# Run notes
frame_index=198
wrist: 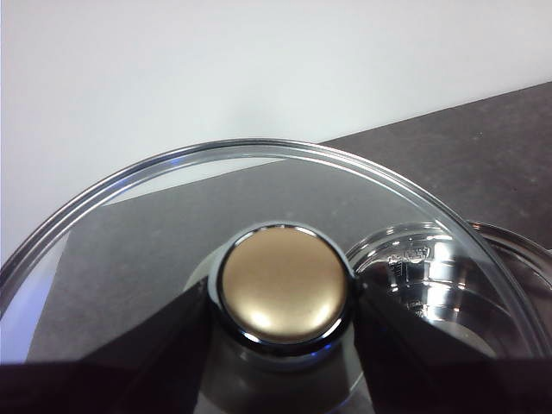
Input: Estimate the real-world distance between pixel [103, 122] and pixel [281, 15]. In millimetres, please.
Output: 383 mm.
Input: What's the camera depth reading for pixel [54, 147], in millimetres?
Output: 757 mm.
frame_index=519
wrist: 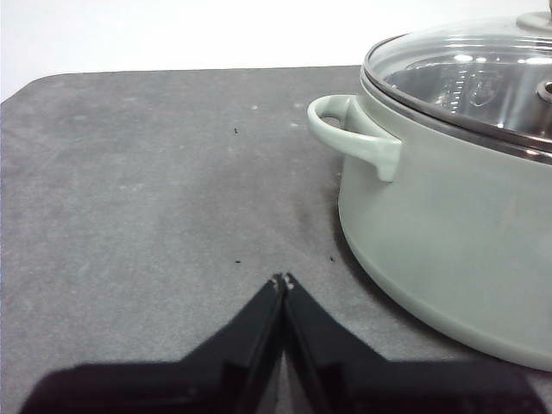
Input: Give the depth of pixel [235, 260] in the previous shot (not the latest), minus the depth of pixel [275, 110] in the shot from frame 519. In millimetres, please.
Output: -449 mm.
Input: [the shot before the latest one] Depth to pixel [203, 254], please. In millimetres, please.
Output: 684 mm.
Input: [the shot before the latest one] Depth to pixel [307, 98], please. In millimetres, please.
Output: 801 mm.
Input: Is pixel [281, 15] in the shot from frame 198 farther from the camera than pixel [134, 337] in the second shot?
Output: Yes.
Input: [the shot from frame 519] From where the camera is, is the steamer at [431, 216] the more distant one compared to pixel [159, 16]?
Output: No.
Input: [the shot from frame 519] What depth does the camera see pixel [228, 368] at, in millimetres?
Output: 59 mm.
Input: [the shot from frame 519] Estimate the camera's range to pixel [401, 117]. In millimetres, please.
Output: 199 mm.
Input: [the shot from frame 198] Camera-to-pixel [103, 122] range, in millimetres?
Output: 745 mm.
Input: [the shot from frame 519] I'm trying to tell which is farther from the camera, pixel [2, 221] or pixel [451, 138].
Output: Pixel [2, 221].
